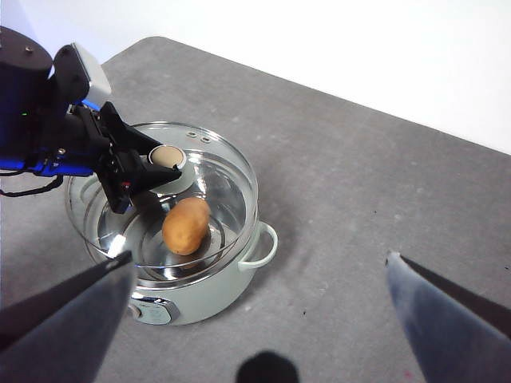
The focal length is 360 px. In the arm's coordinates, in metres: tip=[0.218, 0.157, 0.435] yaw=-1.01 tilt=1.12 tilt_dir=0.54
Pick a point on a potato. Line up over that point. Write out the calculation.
Potato: pixel (186, 227)
Spot straight below the gripper: below the image
Error right in the image ≈ -0.095 m
Error up in the image ≈ 0.242 m
Image right, in the arm's axes = (cos(yaw), sin(yaw)) = (cos(-1.01), sin(-1.01)) = (0.532, -0.847)
Image up, in the arm's axes = (-sin(yaw), cos(yaw)) = (0.847, 0.532)
Move = error right × image right + error up × image up = -0.095 × (0.532, -0.847) + 0.242 × (0.847, 0.532) = (0.154, 0.209) m
Goal = tip + move = (0.218, 0.157) + (0.154, 0.209) = (0.372, 0.366) m
Length of the move = √(0.154² + 0.209²) = 0.260 m
Already lined up (within 0.02 m)? 0.260 ≥ 0.02, so no
